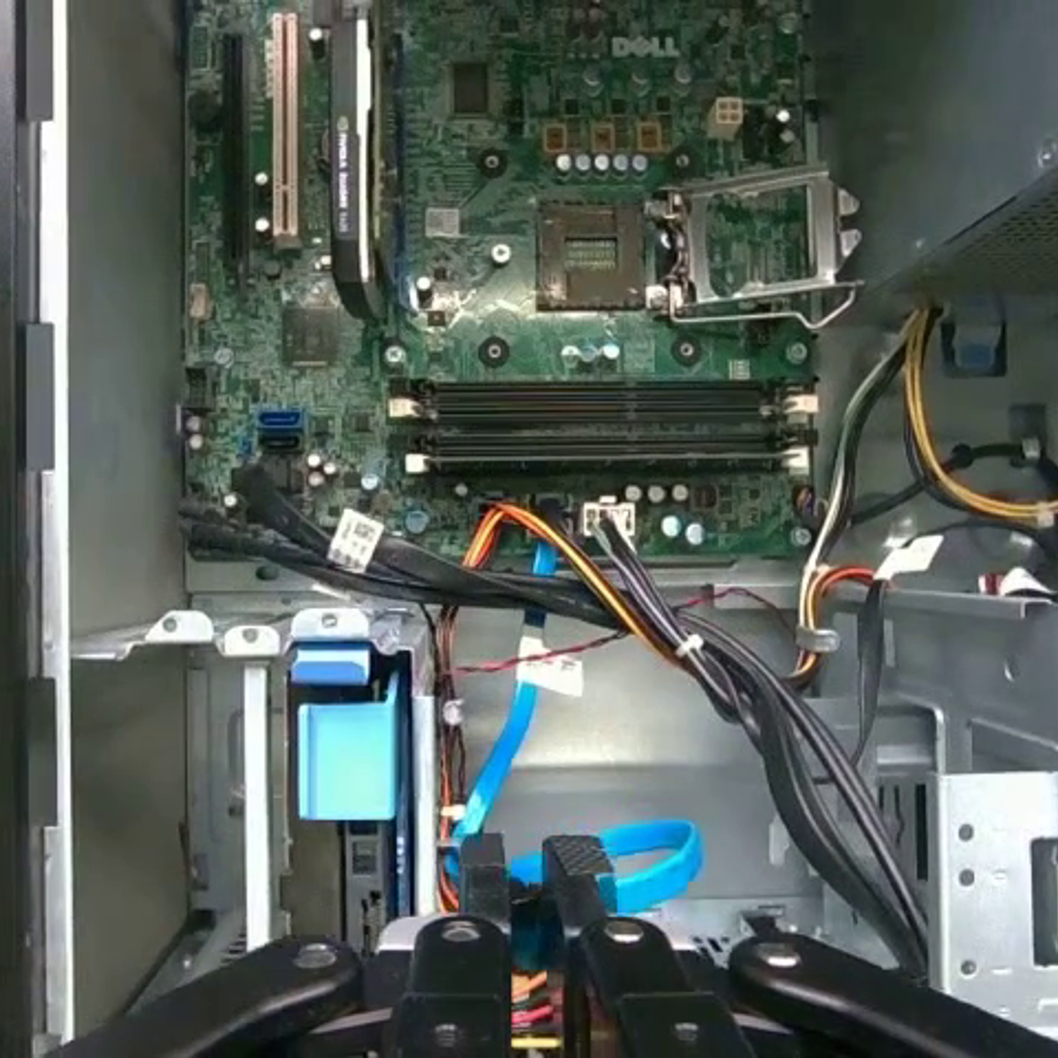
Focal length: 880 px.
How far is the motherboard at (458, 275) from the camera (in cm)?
33.1
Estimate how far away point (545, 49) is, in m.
0.342
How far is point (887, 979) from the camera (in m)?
0.104
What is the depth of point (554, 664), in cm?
29.4
